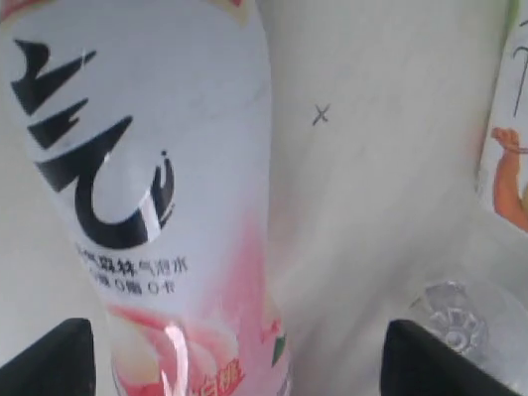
(1) Please report the left/right offset of the pink-labelled bottle at (x=151, y=198) from the gripper. I need it in cm. Roughly is fine.
Solution: 2 left
(2) What's the distance from my viewpoint to the pink-labelled bottle at (x=151, y=198) (cm)? Roughly is fine. Digits only.
Solution: 12
(3) In the eye-in-hand camera, how far vertically is the pink-labelled bottle at (x=151, y=198) from the gripper's approach line (cm)? Roughly is fine.
Solution: 4 up
